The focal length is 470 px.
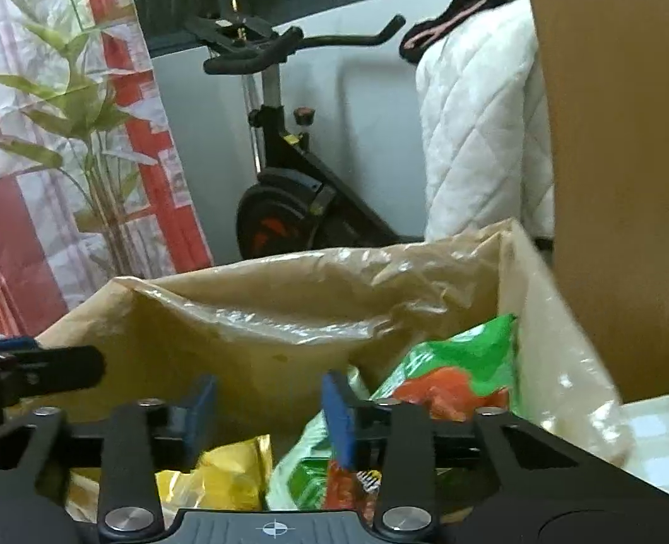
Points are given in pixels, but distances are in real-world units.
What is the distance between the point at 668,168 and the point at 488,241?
0.281 metres

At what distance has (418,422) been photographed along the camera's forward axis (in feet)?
0.293

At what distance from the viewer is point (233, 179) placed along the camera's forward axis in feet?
5.398

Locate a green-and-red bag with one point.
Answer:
(461, 372)

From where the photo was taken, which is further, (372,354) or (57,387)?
(372,354)

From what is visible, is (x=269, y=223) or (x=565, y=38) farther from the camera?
(x=269, y=223)

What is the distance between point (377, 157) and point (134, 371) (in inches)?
46.48

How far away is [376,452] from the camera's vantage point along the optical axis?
94mm

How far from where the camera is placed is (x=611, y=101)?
397 mm

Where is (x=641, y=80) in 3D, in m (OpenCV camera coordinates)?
(0.303, -0.181, 0.361)

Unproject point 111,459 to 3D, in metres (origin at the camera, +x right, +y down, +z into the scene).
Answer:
(-0.037, 0.032, 0.069)

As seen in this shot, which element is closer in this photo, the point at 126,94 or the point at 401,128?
the point at 126,94

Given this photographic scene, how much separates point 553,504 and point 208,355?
0.321 metres

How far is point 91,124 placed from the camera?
0.934 metres

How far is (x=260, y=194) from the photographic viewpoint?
1343 millimetres

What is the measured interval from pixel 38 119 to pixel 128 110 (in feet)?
0.734

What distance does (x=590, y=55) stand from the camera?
0.388 meters

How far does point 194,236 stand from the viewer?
118.6 centimetres
